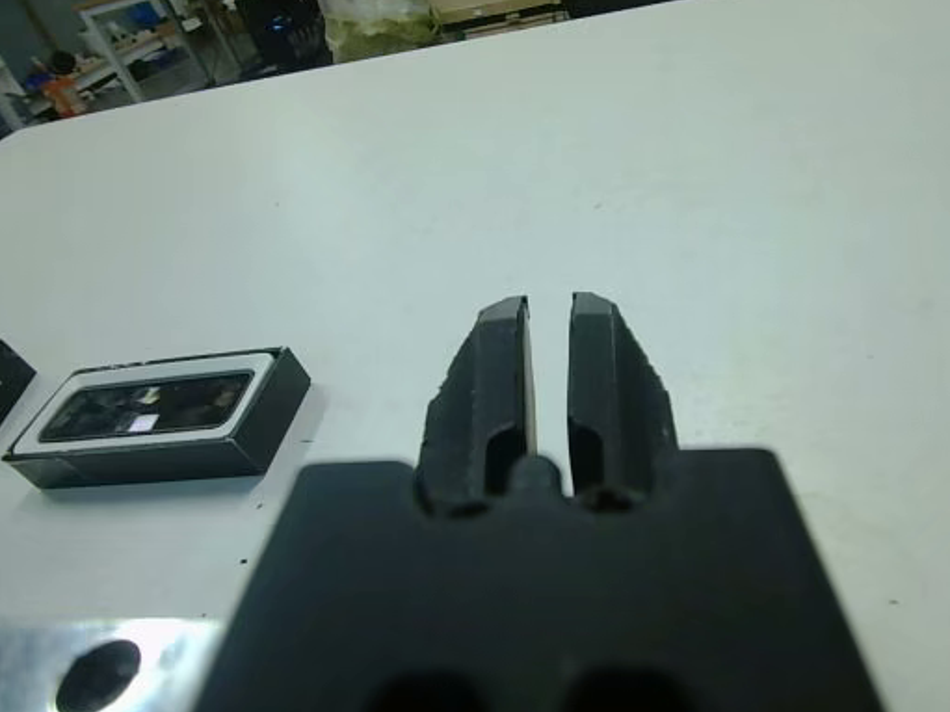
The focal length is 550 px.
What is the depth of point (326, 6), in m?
2.432
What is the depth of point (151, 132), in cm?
60.1
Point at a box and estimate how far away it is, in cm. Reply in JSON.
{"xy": [160, 447], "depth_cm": 20.1}
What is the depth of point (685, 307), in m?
0.233
